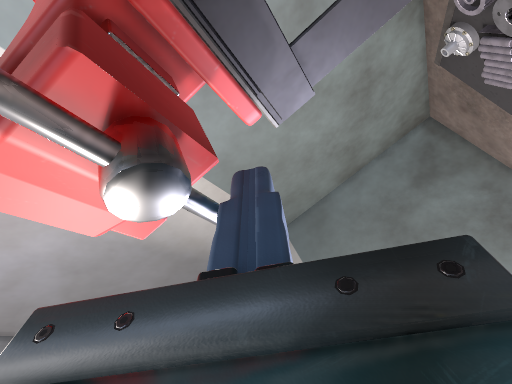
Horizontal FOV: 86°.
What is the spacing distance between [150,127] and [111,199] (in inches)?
1.13

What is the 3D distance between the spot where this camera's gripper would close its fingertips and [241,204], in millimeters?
37

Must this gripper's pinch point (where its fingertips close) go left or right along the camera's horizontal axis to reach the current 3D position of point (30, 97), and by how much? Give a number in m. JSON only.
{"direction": "left", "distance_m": 0.055}

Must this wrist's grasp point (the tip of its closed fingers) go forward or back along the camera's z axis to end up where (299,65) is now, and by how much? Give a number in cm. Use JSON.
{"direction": "forward", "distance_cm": 5.7}

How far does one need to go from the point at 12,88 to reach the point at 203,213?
7.4 centimetres

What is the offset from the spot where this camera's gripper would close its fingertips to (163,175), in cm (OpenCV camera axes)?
(-2.9, -0.1, -6.4)

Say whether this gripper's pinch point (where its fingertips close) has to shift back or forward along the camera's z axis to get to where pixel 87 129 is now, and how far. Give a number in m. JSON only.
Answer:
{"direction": "back", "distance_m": 0.074}

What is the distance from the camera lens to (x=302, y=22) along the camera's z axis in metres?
1.029

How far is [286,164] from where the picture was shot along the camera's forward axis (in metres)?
1.560

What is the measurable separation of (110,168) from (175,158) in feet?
0.065

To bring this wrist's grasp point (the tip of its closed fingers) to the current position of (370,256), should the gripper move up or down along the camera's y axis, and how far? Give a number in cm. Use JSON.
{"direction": "down", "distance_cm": 1.9}

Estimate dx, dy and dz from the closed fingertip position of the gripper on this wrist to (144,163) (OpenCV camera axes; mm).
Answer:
(-33, -4, -69)

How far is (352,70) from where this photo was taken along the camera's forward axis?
50.47 inches

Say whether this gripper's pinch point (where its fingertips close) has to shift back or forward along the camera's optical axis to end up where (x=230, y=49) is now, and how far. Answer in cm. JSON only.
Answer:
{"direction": "forward", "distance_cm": 2.8}

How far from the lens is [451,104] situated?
151.5 centimetres

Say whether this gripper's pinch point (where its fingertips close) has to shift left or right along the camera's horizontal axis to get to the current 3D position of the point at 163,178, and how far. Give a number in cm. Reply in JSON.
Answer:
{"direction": "left", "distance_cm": 2.9}

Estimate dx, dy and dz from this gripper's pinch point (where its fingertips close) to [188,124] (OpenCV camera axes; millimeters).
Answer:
(-31, -28, -22)

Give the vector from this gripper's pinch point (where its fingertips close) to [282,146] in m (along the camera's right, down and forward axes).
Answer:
(0.141, -0.237, 1.294)

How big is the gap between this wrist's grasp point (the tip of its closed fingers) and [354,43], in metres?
0.156

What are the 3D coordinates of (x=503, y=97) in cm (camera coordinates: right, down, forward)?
(93.5, -35.7, 103.1)
